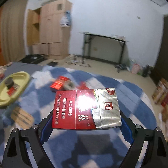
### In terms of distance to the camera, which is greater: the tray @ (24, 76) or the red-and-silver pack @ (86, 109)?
The tray.

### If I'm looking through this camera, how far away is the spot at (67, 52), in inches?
About 86.4 in.

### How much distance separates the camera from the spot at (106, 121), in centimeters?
About 8.1 cm.

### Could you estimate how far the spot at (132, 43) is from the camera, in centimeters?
About 154.5 cm.

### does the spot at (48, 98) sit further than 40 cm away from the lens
No.

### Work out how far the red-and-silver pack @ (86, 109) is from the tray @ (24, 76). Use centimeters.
About 54.2 cm.

